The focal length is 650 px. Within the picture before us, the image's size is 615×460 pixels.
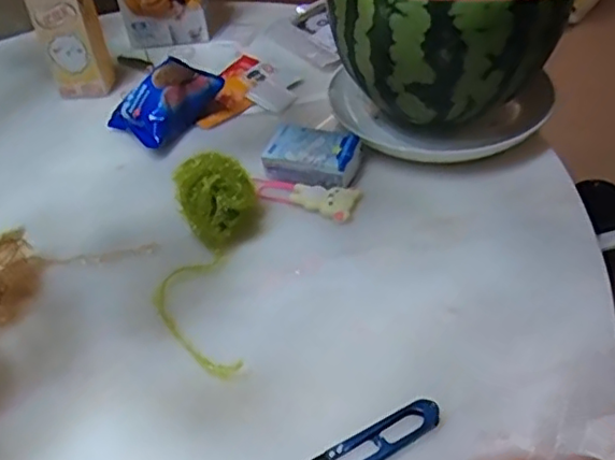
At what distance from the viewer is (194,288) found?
18.26 inches

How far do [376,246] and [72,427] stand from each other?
0.24m

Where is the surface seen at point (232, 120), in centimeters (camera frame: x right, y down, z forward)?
(-7.3, -10.7, 64.3)

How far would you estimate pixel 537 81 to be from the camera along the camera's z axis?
0.57 metres

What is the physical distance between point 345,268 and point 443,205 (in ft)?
0.33

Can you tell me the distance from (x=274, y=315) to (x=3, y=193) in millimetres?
299

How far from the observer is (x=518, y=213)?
50.7cm

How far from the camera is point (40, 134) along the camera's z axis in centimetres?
64.1

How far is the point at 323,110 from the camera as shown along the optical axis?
63.8 centimetres

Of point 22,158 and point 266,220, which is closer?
point 266,220

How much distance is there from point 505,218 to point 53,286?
1.131 feet

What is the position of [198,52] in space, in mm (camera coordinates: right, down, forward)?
(-128, -208, 765)

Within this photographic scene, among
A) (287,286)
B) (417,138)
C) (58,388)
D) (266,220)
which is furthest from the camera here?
(417,138)

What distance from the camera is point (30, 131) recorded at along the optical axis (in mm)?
648

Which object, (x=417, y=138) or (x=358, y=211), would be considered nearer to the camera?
(x=358, y=211)

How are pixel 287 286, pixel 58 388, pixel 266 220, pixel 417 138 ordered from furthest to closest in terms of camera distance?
pixel 417 138 > pixel 266 220 > pixel 287 286 > pixel 58 388

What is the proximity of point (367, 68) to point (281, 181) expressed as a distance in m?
0.12

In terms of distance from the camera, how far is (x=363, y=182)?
549 mm

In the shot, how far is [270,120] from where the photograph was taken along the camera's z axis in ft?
2.09

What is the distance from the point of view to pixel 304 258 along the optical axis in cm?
48.8

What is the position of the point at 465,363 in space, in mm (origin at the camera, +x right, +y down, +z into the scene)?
(98, 83, 407)

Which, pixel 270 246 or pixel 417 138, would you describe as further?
pixel 417 138

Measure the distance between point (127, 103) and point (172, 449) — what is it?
361 millimetres
